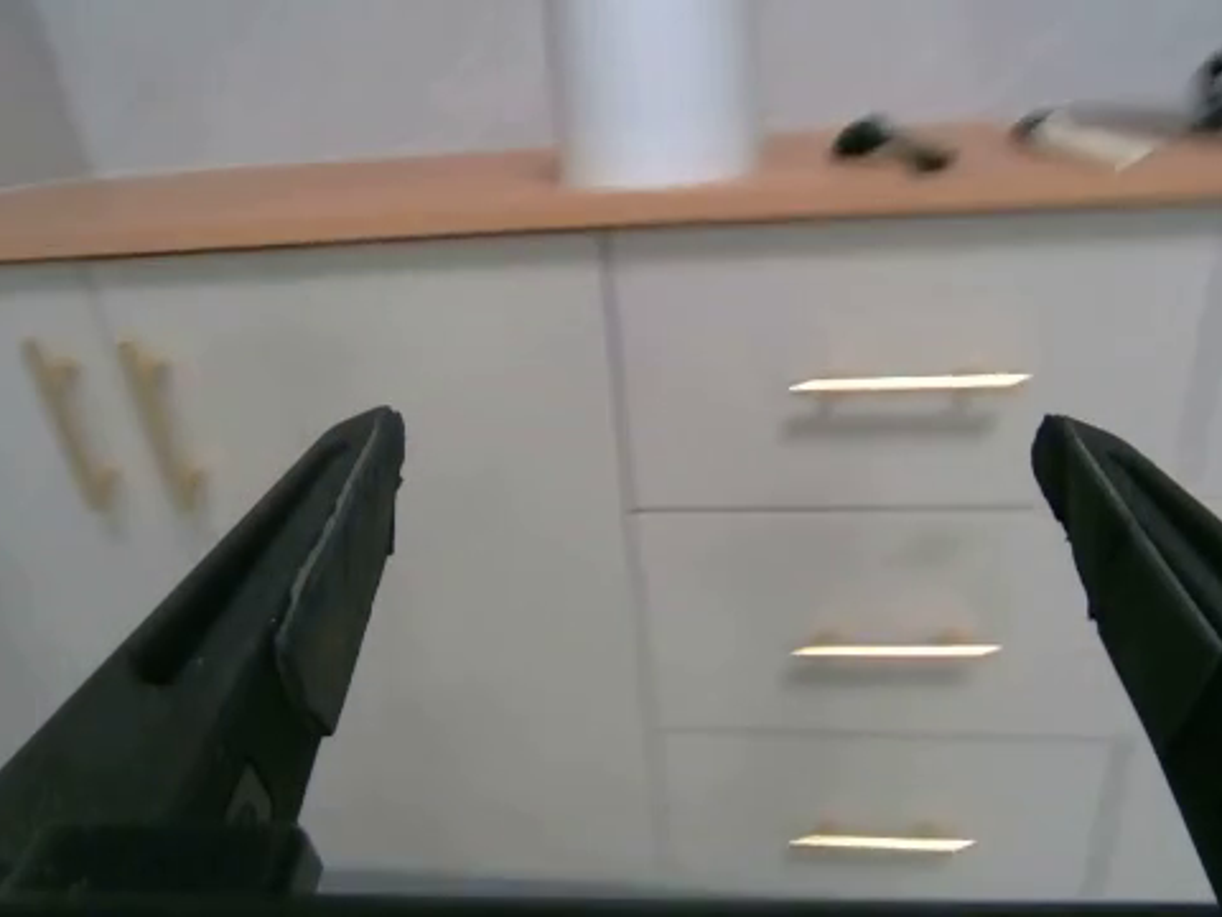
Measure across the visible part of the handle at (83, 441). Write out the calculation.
True span: about 13.5 cm
Edge pixels: (48, 355), (110, 506)
Span in the image = sqrt((110 - 48)^2 + (506 - 355)^2) = 163 px
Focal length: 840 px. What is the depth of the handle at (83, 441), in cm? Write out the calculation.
Depth = focal length * true span / span in the image = 840 * 13.5 / 163 = 69.6 cm
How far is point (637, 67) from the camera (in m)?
0.530
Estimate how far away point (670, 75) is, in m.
0.531
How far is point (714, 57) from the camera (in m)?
0.537
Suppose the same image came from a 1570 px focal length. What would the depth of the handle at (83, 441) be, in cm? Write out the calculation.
Depth = focal length * true span / span in the image = 1570 * 13.5 / 163 = 130.0 cm
